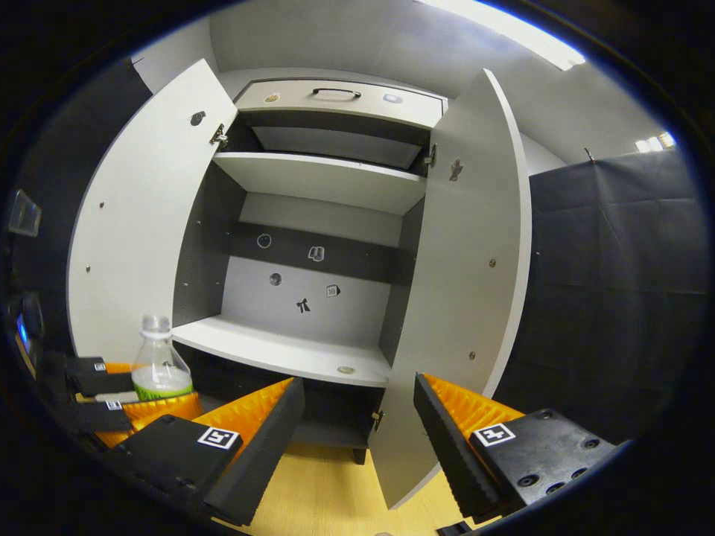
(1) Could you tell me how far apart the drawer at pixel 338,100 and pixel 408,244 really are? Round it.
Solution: ~42 cm
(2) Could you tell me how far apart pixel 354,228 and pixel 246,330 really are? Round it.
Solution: ~41 cm
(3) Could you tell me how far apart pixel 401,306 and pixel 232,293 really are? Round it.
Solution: ~46 cm
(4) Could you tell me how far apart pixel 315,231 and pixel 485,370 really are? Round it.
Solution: ~55 cm
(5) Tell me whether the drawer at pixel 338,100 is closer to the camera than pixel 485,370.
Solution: no
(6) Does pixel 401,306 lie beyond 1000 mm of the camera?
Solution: no
